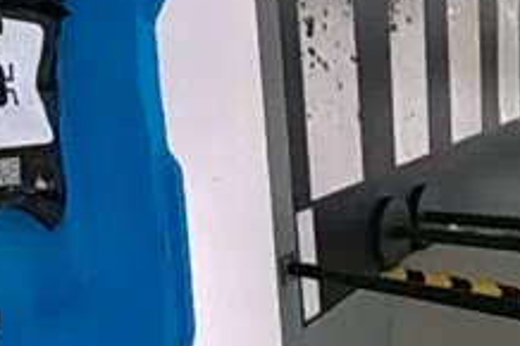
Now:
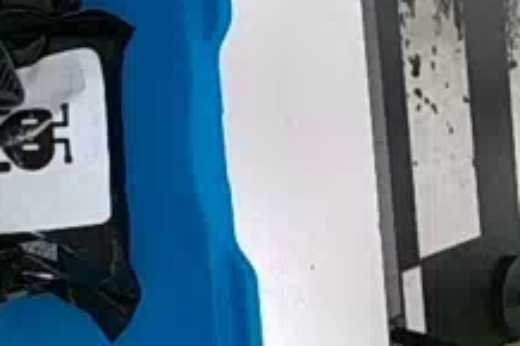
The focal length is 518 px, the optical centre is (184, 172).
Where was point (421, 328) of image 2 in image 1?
[312, 260]
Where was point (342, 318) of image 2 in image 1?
[238, 217]
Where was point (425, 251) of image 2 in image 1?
[317, 194]
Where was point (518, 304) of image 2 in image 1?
[392, 237]
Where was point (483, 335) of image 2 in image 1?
[363, 266]
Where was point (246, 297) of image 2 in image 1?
[175, 180]
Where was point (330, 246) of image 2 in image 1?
[229, 165]
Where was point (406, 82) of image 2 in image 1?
[301, 41]
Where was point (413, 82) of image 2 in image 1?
[308, 41]
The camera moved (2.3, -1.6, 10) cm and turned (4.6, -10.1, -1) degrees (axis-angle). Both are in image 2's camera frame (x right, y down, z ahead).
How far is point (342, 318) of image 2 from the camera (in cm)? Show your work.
In image 1: (238, 217)
Lens distortion: small
Corrected for the turn = (238, 217) rotated by (-4.6, 10.1, 1) degrees = (333, 264)
Shift in y = 264 − 318 = -54 px
Pixels from centre = 264 − 172 = 92 px
Depth = (focal length × move down − pixels from centre × move ahead) / shift = (518 × (-1.6) − 92 × 10) / (-54) = (-828.8 − 920) / (-54) = -1748.8 / (-54) = 32.4 cm
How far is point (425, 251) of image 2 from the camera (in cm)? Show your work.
In image 1: (317, 194)
Lens distortion: small
Corrected for the turn = (317, 194) rotated by (-4.6, 10.1, 1) degrees = (421, 242)
Shift in y = 242 − 251 = -9 px, too small to triangulate
Depth ≈ 171.0 cm
